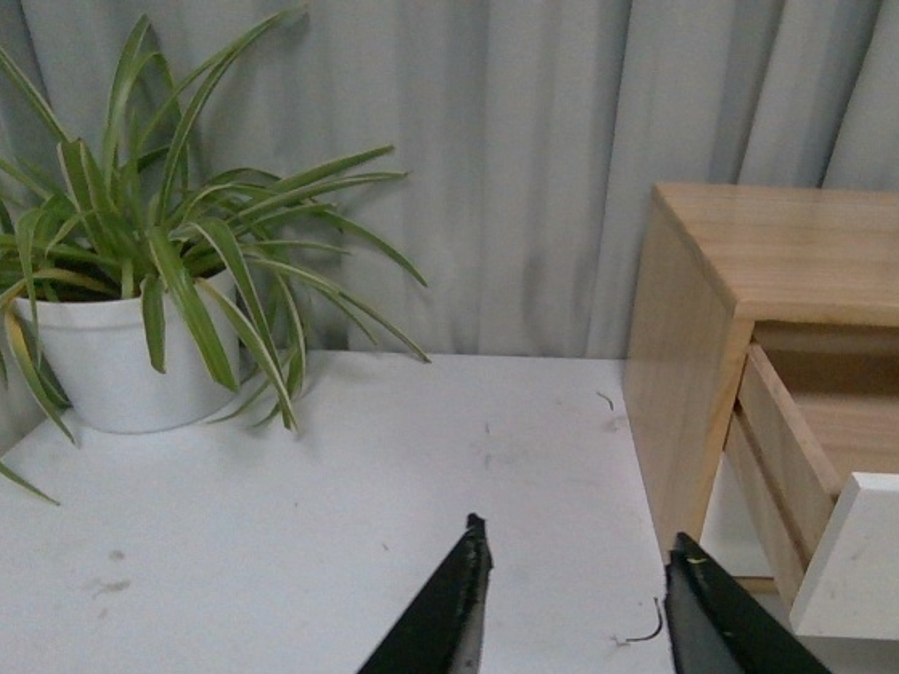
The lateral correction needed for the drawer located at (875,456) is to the right.
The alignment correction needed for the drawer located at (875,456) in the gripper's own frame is 0.196 m right and 0.139 m down.
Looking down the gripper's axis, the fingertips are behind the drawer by 0.213 m.
